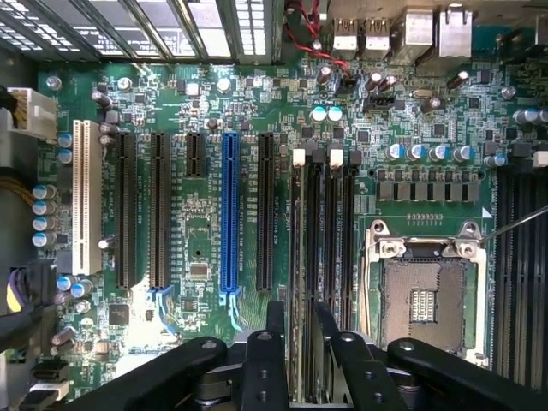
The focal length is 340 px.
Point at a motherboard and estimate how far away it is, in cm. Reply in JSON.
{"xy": [221, 190], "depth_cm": 19.7}
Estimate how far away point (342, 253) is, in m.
0.200
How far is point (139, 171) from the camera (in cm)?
20.0
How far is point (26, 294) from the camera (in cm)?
16.8
